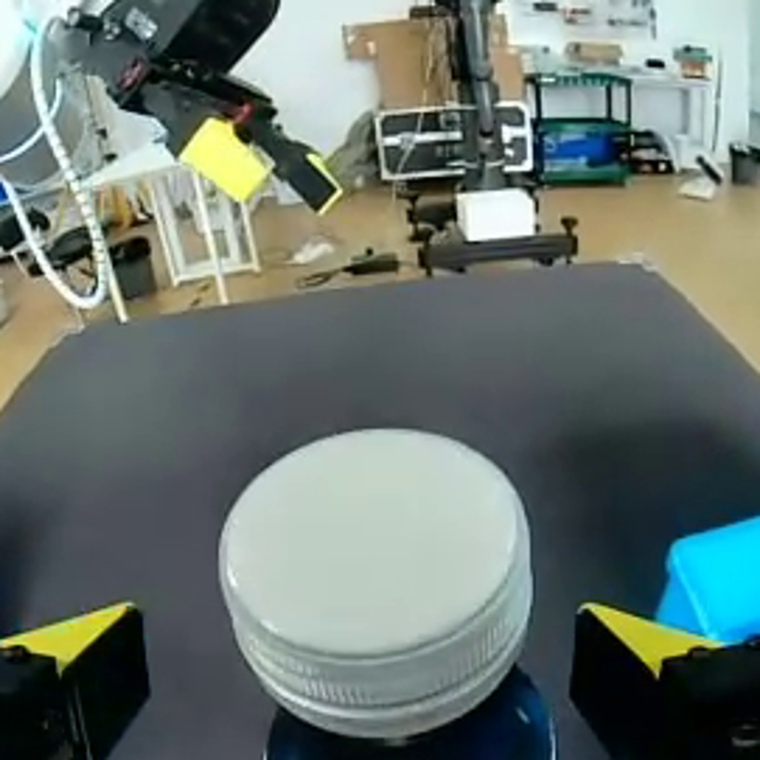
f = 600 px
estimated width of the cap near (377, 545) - 38 mm
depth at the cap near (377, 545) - 72 mm
